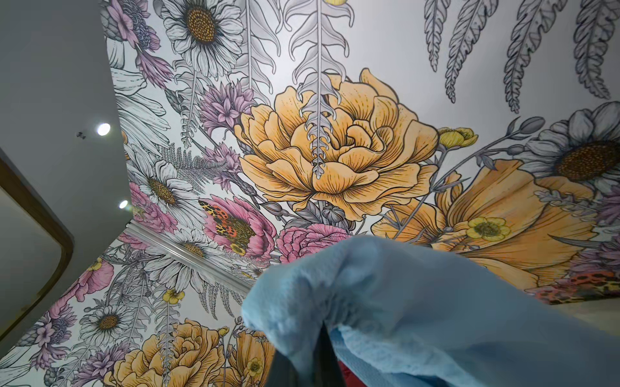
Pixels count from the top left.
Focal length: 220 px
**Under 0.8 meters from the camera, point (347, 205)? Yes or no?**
yes

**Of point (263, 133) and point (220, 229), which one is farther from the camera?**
point (220, 229)

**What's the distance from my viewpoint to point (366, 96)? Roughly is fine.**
approx. 0.29 meters

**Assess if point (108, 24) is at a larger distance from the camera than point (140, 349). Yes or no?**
no

